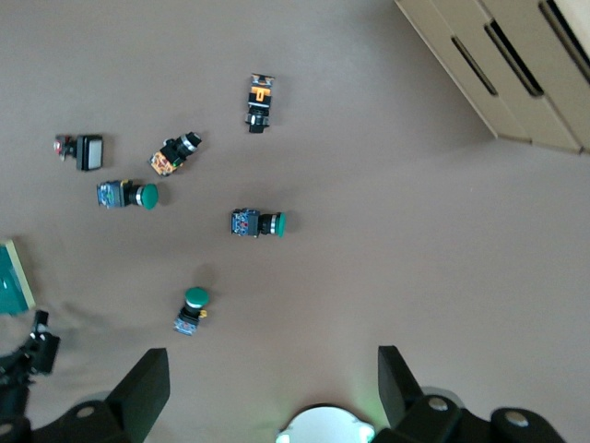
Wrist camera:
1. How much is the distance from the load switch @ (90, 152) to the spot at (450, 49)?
Approx. 49.4 cm.
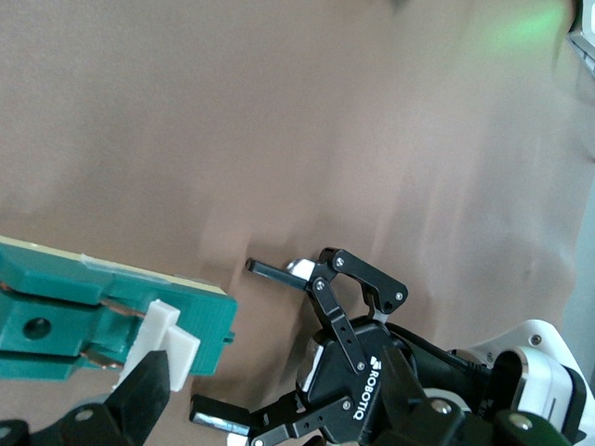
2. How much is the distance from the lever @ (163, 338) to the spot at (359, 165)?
Approx. 18.8 cm.
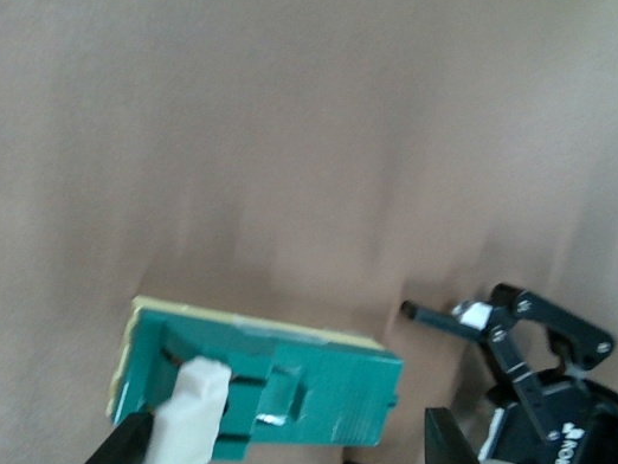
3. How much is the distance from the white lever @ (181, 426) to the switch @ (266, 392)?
Approx. 5.4 cm.
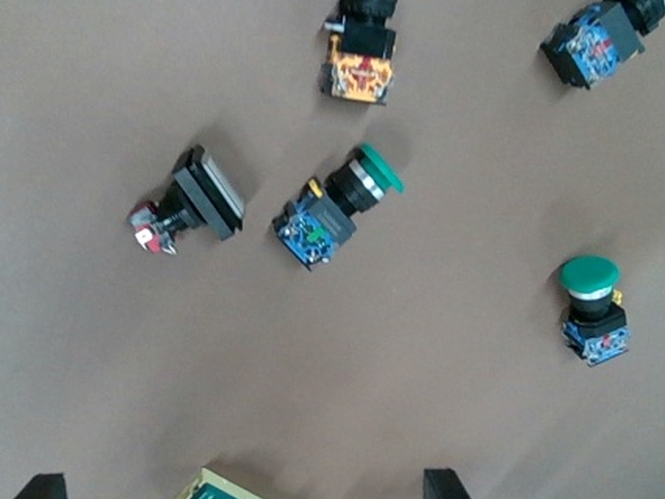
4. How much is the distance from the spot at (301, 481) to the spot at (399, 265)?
Approx. 19.1 cm.
